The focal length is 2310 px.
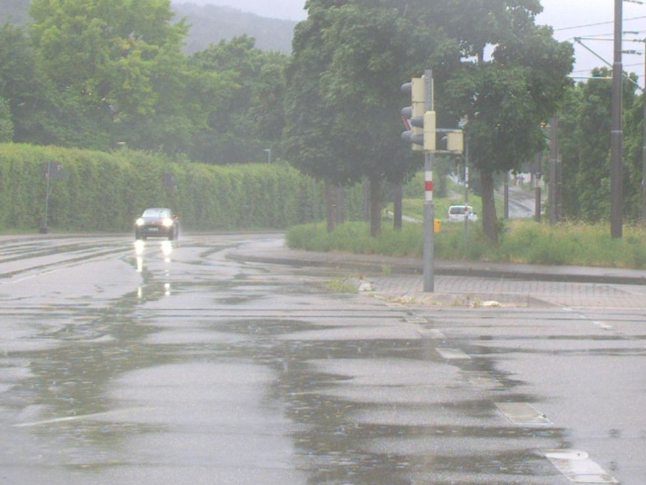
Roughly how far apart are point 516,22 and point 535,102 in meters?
1.91

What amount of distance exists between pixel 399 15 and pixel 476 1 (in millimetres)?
1814

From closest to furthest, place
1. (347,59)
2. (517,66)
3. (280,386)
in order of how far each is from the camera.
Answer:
(280,386) → (517,66) → (347,59)

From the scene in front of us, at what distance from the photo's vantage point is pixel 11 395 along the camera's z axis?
665 inches

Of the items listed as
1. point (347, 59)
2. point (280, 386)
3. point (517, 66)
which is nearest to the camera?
point (280, 386)

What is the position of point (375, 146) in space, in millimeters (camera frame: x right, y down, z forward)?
(1442, -2616, 63536)

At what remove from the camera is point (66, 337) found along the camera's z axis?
23483 millimetres

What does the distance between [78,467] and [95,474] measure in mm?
326

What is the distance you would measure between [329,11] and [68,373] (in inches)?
1815

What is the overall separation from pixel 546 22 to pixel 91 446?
41.4 metres

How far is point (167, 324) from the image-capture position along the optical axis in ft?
85.7

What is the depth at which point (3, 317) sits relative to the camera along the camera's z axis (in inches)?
1064

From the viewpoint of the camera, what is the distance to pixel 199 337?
932 inches

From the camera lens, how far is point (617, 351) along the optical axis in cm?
2205

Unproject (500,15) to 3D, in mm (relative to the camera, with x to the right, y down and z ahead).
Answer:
(4051, -5140, 52579)

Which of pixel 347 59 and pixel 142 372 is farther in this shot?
pixel 347 59

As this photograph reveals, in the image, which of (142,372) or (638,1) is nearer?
(142,372)

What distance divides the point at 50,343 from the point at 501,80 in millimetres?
30578

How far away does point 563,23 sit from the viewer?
55.4 metres

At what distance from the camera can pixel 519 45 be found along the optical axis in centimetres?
5591

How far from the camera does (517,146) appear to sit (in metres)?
53.8

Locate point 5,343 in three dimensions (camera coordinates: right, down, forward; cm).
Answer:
(-309, 98, 2237)
